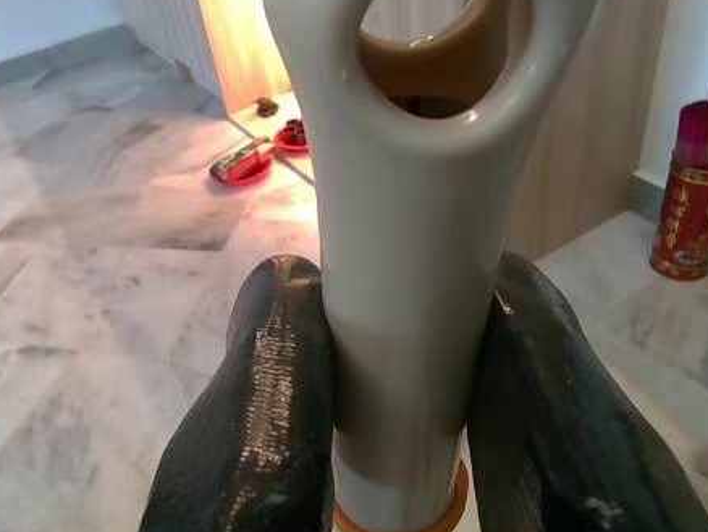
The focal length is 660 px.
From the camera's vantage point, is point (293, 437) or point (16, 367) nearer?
point (293, 437)

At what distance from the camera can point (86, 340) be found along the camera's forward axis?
3.991 ft

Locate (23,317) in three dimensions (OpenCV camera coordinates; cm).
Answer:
(-66.1, 10.4, 129.4)

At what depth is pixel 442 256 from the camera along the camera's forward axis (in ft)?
0.218

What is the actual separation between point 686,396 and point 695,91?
0.526 meters

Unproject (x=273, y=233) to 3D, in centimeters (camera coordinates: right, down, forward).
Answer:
(-17.0, -6.9, 140.6)

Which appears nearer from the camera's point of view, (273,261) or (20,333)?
(273,261)

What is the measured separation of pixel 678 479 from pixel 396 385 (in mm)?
32

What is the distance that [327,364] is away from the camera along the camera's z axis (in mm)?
75

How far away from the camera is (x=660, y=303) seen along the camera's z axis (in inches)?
44.02

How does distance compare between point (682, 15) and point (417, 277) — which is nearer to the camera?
point (417, 277)

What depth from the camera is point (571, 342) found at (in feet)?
0.244

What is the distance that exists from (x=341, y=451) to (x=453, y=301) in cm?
3.5

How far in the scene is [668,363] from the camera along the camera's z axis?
101.5 centimetres

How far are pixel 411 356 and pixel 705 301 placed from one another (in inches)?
47.03

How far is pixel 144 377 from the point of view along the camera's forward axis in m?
1.126

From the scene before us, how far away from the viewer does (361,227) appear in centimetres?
6.6
